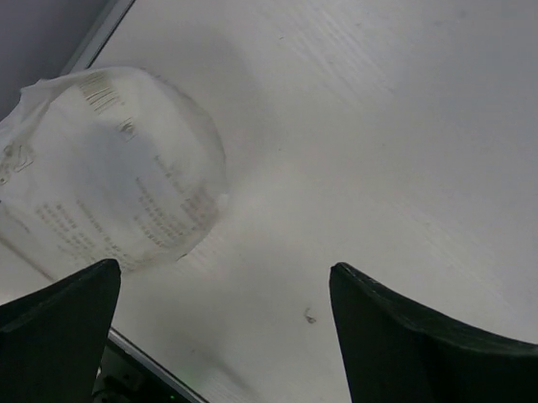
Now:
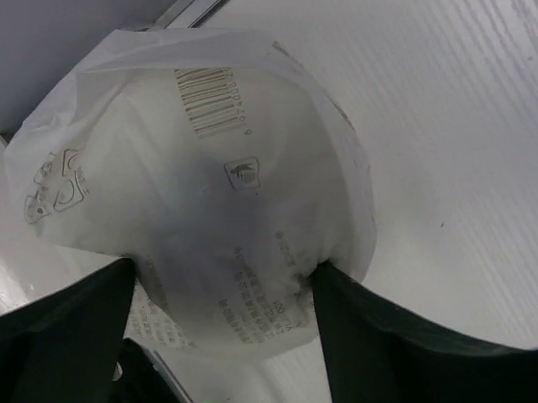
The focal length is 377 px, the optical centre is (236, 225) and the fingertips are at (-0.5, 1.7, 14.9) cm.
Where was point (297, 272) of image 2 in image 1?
[174, 182]
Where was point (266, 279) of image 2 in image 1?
[157, 195]
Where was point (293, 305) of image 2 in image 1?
[181, 211]
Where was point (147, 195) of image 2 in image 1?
[71, 154]
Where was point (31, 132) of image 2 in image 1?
out of view
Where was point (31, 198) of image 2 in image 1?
out of view
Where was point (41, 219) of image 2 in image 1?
[4, 183]
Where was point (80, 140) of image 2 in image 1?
[27, 131]
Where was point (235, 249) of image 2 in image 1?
[136, 179]
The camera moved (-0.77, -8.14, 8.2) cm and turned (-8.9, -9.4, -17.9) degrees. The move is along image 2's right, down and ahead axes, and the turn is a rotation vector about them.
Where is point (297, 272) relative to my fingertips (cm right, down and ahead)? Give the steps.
Match in image 1: (174, 182)
Lens distortion: small
Without the rotation = (174, 182) rotated by (8.9, 9.4, 17.9) degrees = (260, 115)
Shift in y = 115 - 272 = -157 px
Pixels from centre = 115 - 225 = -110 px
Depth = (focal length * move down - pixels from centre * move ahead) / shift = (377 * (-8.14) - (-110) * 8.2) / (-157) = (-3068.78 - (-902)) / (-157) = -2166.78 / (-157) = 13.8 cm
Right of the camera = (x - centre x) * depth / focal length = (297 - 236) * 13.8 / 377 = 2.2 cm
Down from the camera = (y - centre y) * depth / focal length = (272 - 225) * 13.8 / 377 = 1.7 cm
From the fingertips = (right, down, depth) - fingertips = (2.2, 1.7, 13.8) - (-0.5, 1.7, 14.9) = (2.7, 0.0, -1.1) cm
Is that point where the fingertips would close? maybe
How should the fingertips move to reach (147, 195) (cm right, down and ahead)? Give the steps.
Match in image 1: (71, 154)
Lens distortion: small
Without the rotation = (71, 154) rotated by (8.9, 9.4, 17.9) degrees = (171, 59)
Shift in y = 59 - 195 = -136 px
Pixels from centre = 59 - 225 = -166 px
Depth = (focal length * move down - pixels from centre * move ahead) / shift = (377 * (-8.14) - (-166) * 8.2) / (-136) = (-3068.78 - (-1361.2)) / (-136) = -1707.58 / (-136) = 12.6 cm
Right of the camera = (x - centre x) * depth / focal length = (147 - 236) * 12.6 / 377 = -3.0 cm
Down from the camera = (y - centre y) * depth / focal length = (195 - 225) * 12.6 / 377 = -1.0 cm
From the fingertips = (right, down, depth) - fingertips = (-3.0, -1.0, 12.6) - (-0.5, 1.7, 14.9) = (-2.5, -2.7, -2.3) cm
Is that point where the fingertips would close? no
